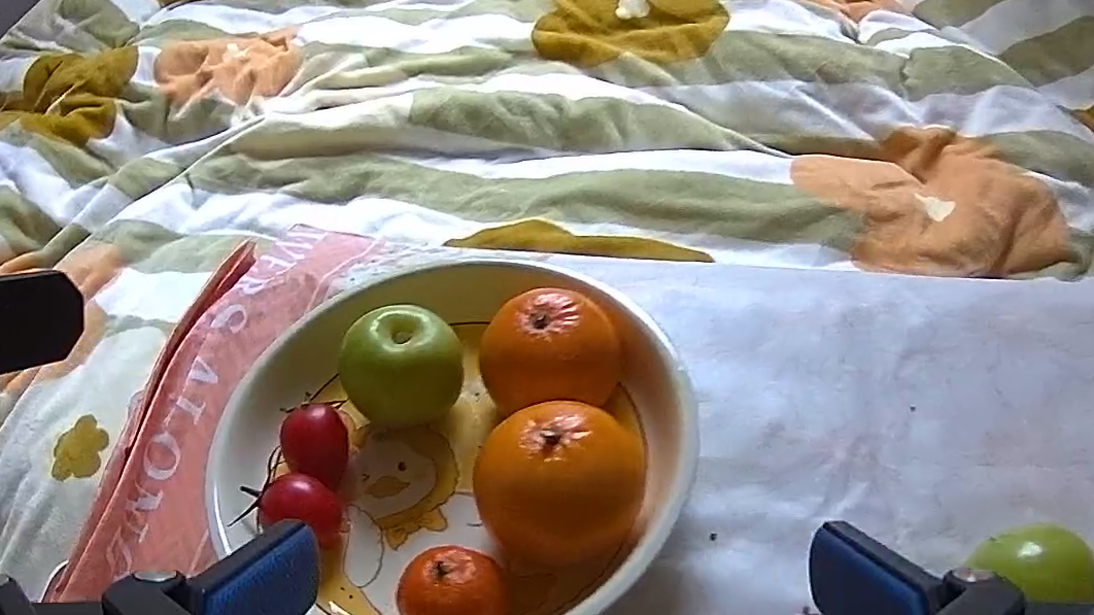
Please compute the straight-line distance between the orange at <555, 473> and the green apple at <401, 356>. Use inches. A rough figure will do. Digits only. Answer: 3
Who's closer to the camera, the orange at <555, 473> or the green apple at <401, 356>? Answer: orange
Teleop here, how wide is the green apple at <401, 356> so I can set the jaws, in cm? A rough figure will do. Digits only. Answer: 5
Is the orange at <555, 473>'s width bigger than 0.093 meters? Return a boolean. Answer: false
